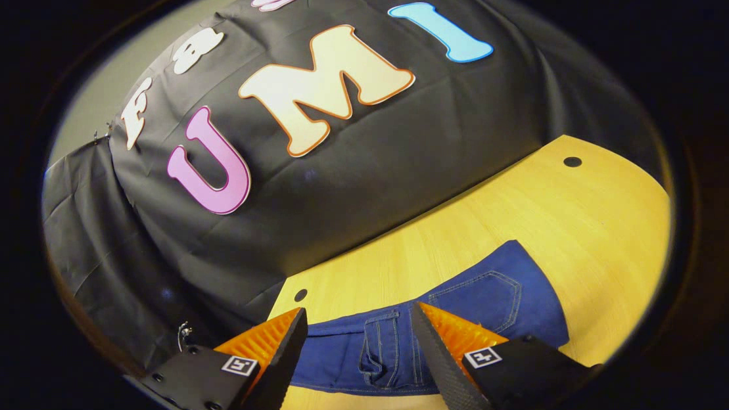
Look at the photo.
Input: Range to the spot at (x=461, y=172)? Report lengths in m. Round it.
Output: 0.48 m.
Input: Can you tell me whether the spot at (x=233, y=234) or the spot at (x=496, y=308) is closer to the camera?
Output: The spot at (x=496, y=308).
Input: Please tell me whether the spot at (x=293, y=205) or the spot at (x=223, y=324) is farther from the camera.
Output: The spot at (x=223, y=324).
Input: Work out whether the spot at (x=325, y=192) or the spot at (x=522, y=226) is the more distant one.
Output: The spot at (x=325, y=192).
